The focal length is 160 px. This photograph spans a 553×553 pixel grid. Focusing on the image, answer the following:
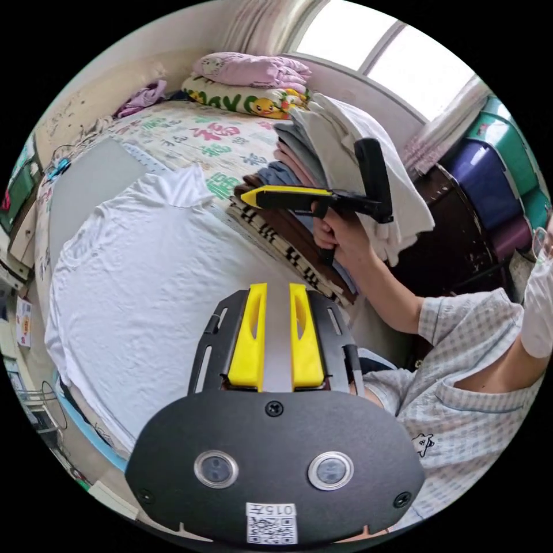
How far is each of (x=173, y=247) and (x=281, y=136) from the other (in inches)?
12.91

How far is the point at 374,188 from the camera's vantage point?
0.168 metres

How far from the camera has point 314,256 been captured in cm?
34.8

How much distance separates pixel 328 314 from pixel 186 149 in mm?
652

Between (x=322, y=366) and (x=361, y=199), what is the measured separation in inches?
7.61

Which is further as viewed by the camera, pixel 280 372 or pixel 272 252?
pixel 272 252

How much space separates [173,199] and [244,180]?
0.180m

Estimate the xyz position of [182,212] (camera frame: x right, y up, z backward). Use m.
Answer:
(-0.209, 0.152, -0.296)

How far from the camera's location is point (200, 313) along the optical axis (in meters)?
0.250

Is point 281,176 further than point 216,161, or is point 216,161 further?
point 216,161

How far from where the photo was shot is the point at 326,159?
0.790 ft

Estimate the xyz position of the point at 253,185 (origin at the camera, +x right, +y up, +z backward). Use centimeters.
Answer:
(-5.7, 21.3, -31.6)

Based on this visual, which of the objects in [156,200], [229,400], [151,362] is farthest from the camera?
[156,200]

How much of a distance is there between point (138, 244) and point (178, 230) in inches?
3.66

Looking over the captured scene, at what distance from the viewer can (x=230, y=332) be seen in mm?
80

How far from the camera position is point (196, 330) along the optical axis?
0.784ft

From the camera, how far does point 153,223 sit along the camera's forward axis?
0.884ft

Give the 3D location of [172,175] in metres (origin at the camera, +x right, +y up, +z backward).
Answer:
(-0.296, 0.297, -0.332)

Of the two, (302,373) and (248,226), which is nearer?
(302,373)

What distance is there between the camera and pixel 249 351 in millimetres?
72

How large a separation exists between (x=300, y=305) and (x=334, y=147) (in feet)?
0.991

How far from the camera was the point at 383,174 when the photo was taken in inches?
5.98

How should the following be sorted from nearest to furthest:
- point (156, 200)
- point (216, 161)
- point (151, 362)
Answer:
point (151, 362)
point (156, 200)
point (216, 161)
